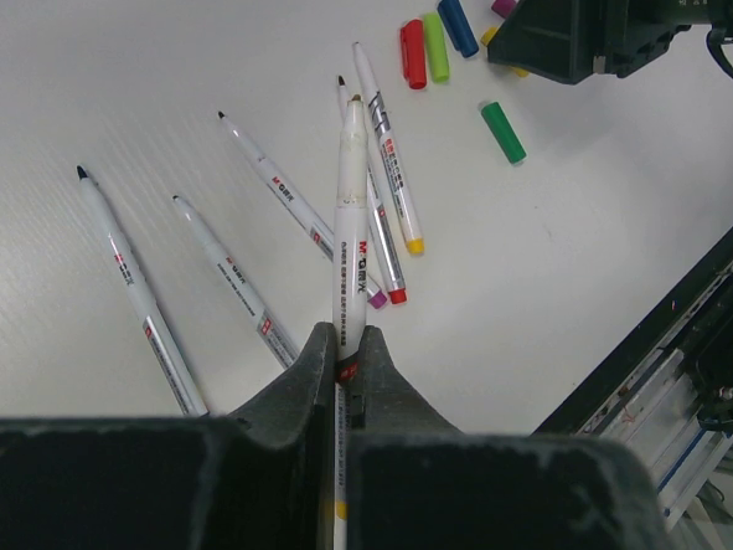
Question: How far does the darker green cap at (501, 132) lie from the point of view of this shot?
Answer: 32 cm

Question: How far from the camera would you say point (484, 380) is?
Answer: 29 cm

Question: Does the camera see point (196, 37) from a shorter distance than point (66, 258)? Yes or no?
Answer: No

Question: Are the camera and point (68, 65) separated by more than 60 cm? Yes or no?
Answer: No

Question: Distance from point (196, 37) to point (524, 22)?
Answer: 19 cm

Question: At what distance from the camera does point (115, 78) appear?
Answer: 24 cm

